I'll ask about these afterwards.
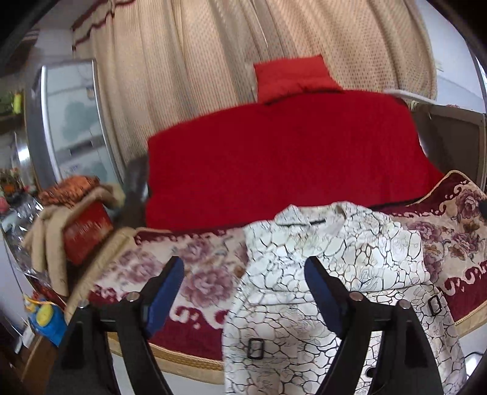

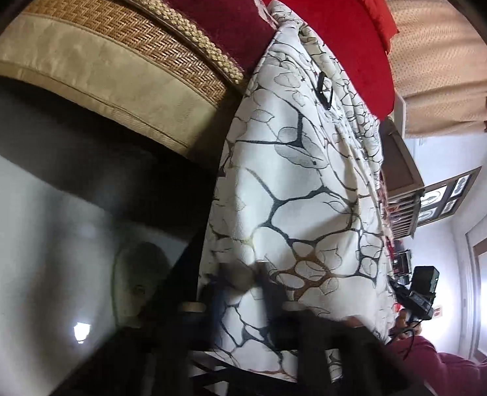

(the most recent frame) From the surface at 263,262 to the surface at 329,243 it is 45 millimetres.
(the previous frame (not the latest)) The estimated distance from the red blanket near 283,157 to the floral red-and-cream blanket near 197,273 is 494 millimetres.
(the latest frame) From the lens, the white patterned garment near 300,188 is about 129 millimetres away.
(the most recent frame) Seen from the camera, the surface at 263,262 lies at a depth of 115 millimetres.
